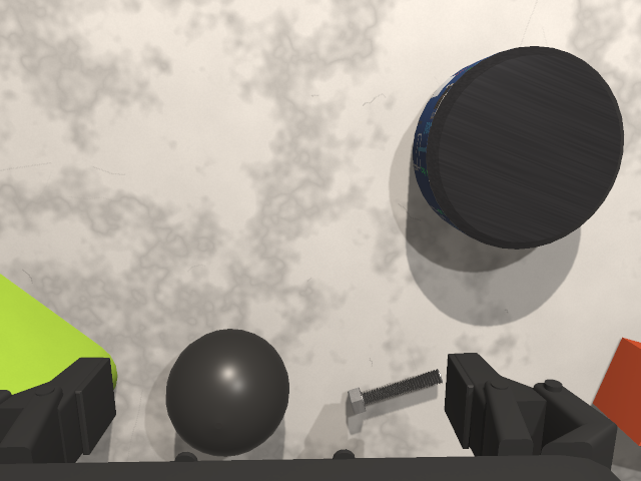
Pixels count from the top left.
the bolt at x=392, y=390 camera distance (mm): 252
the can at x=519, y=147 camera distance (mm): 202
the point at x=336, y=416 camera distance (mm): 264
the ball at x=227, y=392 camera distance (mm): 200
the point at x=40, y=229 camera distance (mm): 237
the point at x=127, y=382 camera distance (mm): 255
